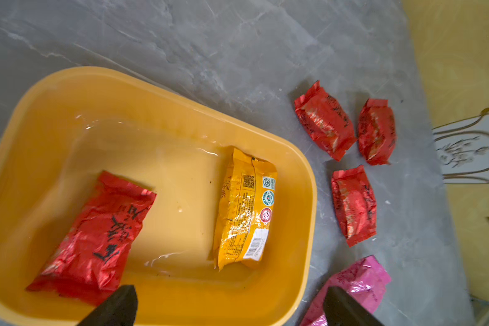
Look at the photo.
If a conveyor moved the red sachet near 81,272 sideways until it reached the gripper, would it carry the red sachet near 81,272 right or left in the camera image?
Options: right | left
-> right
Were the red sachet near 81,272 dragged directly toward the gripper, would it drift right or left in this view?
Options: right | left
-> right
